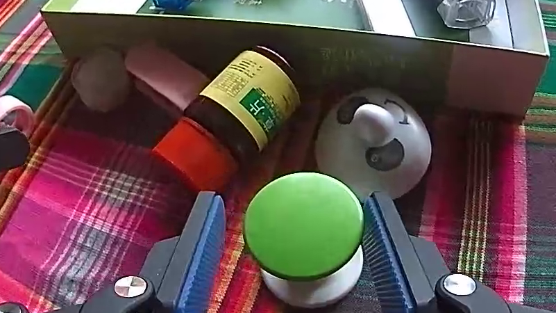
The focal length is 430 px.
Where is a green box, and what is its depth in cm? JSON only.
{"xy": [501, 76], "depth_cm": 14.9}
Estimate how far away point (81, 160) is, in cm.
17.8
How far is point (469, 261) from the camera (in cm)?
12.7
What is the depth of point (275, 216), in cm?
11.1
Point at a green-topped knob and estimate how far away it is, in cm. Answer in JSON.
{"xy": [303, 229], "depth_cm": 10.8}
